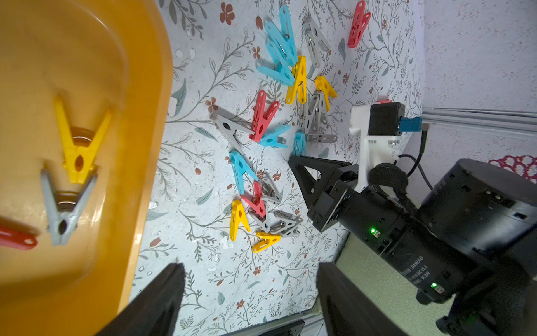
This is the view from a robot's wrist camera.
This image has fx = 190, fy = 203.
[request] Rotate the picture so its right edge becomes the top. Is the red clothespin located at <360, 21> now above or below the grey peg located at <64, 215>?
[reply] above
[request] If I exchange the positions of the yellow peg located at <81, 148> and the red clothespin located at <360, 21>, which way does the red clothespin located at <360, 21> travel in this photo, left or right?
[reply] left
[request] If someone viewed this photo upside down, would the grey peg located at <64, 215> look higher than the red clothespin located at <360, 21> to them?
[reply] yes
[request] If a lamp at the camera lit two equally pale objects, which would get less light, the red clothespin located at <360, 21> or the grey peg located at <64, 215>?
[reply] the red clothespin
